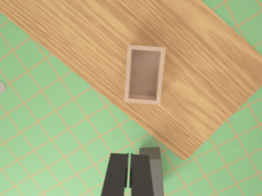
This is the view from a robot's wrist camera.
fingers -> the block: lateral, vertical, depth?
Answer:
Right 4.2 cm, down 16.8 cm and forward 26.7 cm.
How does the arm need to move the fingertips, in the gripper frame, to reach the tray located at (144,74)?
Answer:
Right 2.1 cm, up 0.8 cm and forward 32.1 cm.
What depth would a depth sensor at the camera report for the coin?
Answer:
About 45.4 cm.
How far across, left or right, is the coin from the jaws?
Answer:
Left 27.8 cm.
